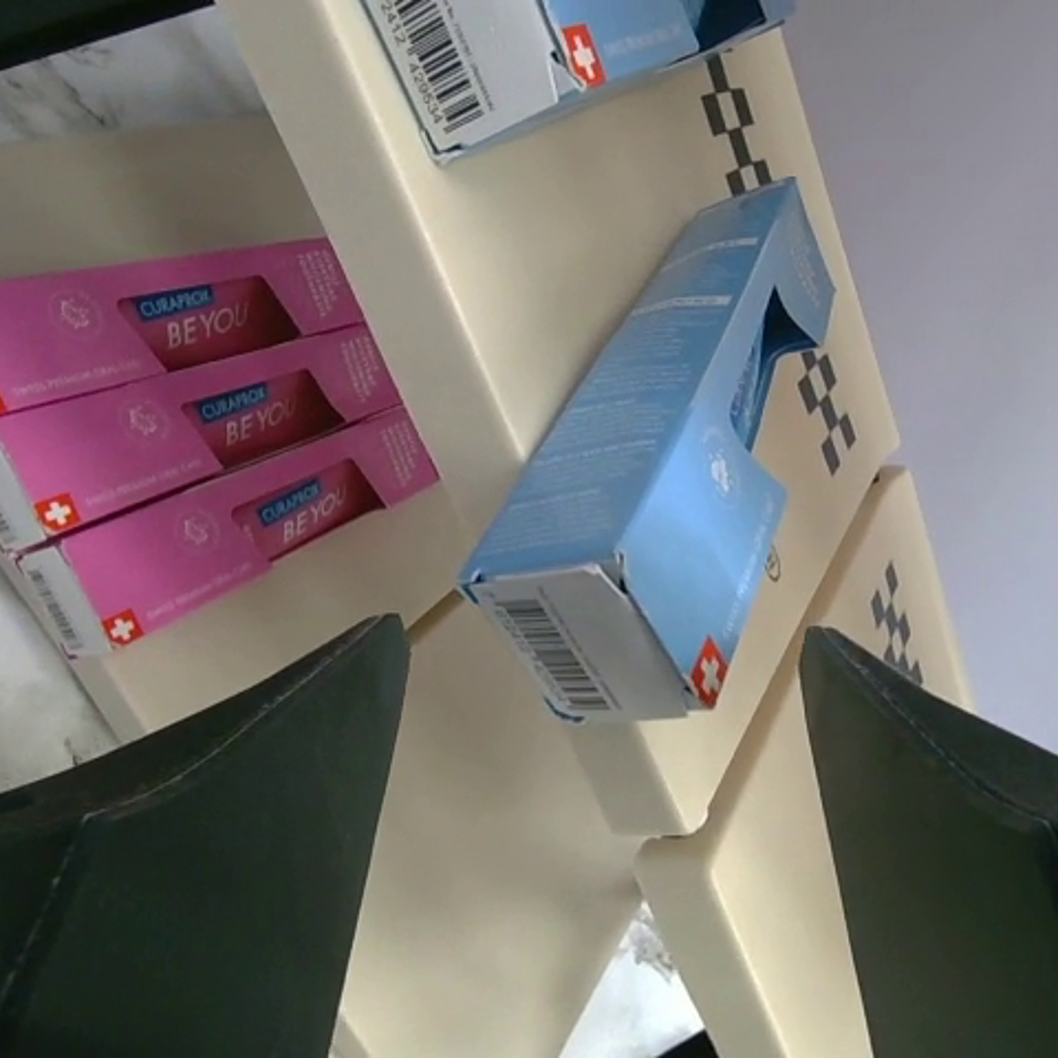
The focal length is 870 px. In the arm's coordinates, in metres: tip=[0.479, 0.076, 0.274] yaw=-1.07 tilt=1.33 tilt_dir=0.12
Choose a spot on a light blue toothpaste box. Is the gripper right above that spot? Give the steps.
Light blue toothpaste box: at (616, 567)
Spot straight below the gripper: (597, 648)
Gap right in the image ≈ -0.017 m (measured parallel to the ground, though from here the point appears right of the landing spot)
Gap up in the image ≈ 0.009 m
Image right, in the arm's axes = (cos(yaw), sin(yaw)) = (cos(-1.07), sin(-1.07)) = (0.480, -0.877)
Image up, in the arm's axes = (-sin(yaw), cos(yaw)) = (0.877, 0.480)
Move = gap right × image right + gap up × image up = -0.017 × (0.480, -0.877) + 0.009 × (0.877, 0.480) = (0.000, 0.019) m
Goal = tip + move = (0.479, 0.076) + (0.000, 0.019) = (0.479, 0.095) m
Length of the move = √(0.000² + 0.019²) = 0.019 m
Lined up (within 0.02 m)? 0.019 < 0.02, so yes
